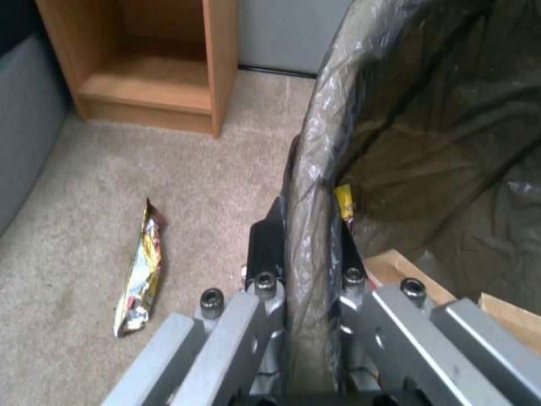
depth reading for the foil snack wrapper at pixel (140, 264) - 0.54 m
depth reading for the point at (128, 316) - 0.49 m
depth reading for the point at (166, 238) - 0.60 m
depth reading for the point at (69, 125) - 0.76 m
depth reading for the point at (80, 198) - 0.63 m
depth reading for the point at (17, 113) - 0.58 m
